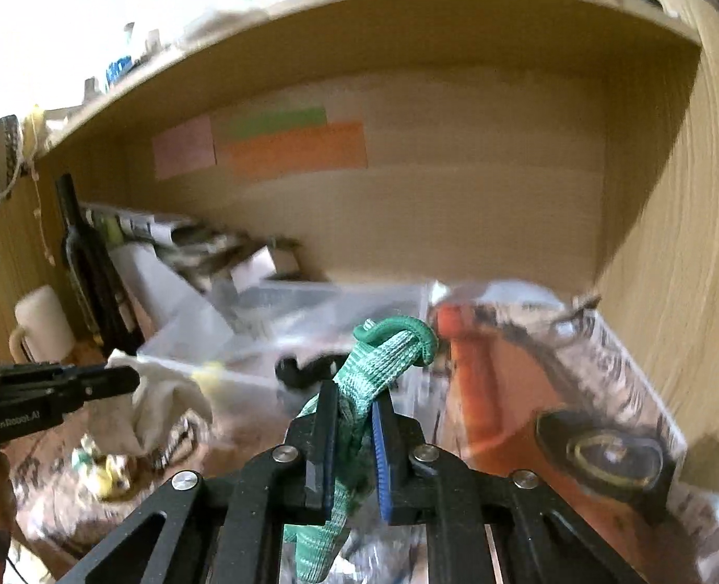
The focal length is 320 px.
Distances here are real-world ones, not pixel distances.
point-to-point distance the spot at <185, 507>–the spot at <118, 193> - 64.1 cm
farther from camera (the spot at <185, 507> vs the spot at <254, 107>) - The spot at <254, 107>
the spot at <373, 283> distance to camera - 45.9 cm
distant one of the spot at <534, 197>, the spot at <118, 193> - The spot at <118, 193>
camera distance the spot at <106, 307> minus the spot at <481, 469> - 12.8 cm
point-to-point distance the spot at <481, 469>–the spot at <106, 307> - 46.6 cm
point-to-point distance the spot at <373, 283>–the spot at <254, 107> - 30.9 cm
